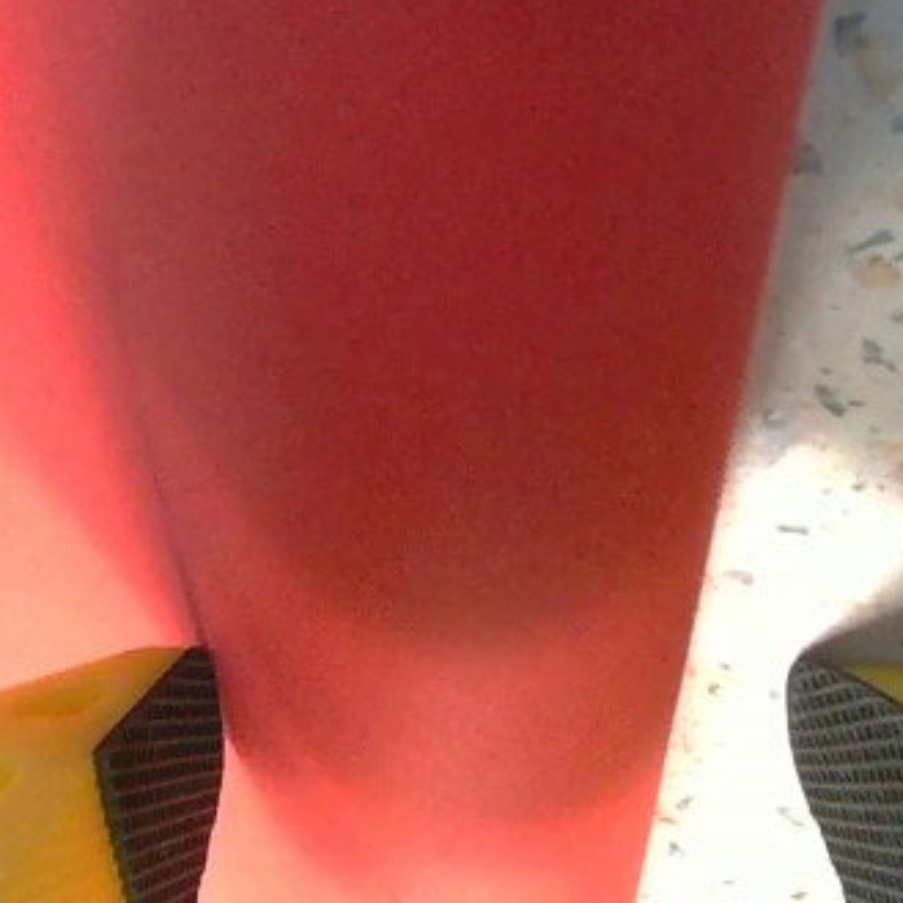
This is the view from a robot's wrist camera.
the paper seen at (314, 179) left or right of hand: left
